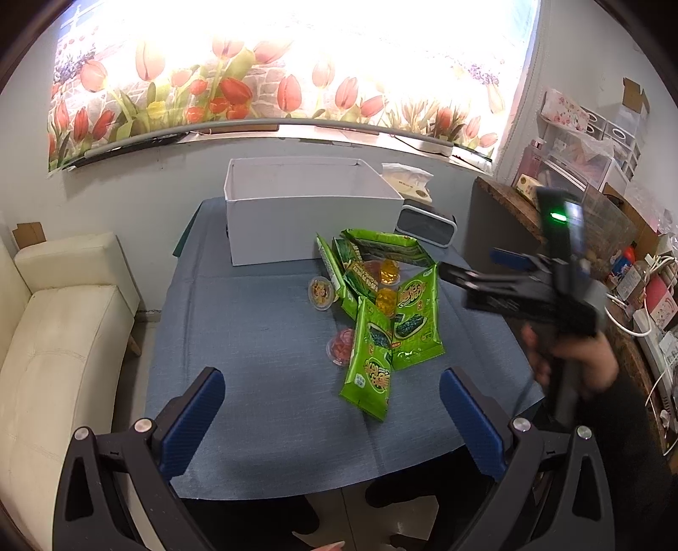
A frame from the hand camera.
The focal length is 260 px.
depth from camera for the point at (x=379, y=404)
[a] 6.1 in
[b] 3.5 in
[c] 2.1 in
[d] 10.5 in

[d]

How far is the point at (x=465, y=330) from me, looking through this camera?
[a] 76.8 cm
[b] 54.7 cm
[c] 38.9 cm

[c]

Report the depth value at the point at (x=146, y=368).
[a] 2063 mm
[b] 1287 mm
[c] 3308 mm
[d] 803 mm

[d]

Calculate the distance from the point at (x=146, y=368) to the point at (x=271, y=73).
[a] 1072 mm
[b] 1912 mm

[a]

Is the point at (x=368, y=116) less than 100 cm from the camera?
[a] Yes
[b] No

[a]

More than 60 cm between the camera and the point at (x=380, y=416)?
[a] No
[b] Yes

[a]

